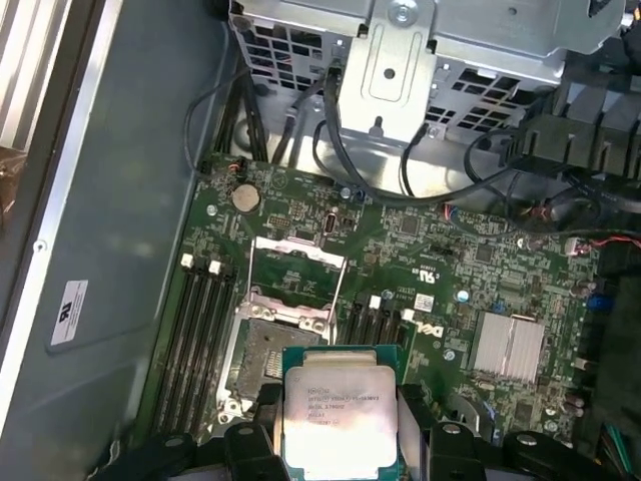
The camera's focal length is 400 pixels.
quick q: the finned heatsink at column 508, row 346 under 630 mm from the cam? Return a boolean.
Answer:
true
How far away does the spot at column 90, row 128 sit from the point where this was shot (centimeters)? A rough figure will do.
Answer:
15 cm
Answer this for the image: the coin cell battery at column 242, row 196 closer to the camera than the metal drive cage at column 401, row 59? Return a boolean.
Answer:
false
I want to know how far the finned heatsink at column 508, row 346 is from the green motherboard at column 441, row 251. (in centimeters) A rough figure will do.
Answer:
8 cm
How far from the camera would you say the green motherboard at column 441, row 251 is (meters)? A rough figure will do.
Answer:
0.29 m
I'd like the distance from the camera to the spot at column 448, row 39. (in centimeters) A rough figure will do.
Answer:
22 cm
